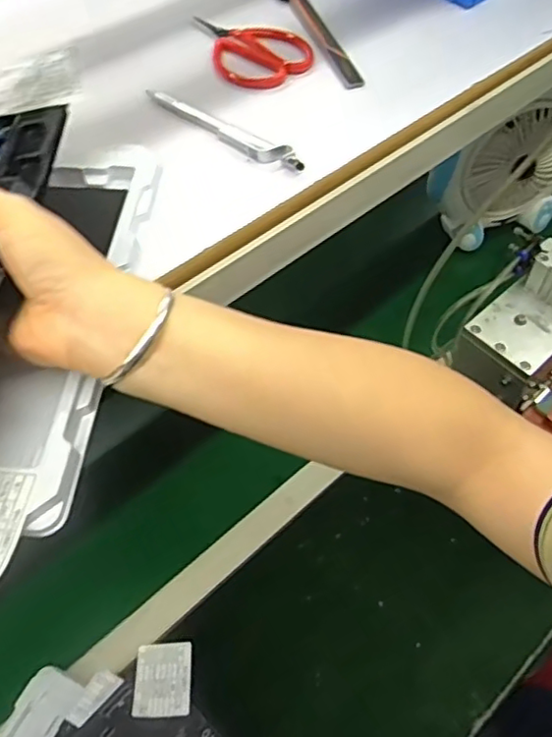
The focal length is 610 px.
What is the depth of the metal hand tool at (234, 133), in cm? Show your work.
Edges: (152, 100), (305, 165)
Physical size across the line of sight ≈ 12.6 cm
Apparent size = √((305 − 152)² + (165 − 100)²) = 166 px
Depth = focal length × physical size / apparent size = 610 × 12.6 / 166 = 46.3 cm
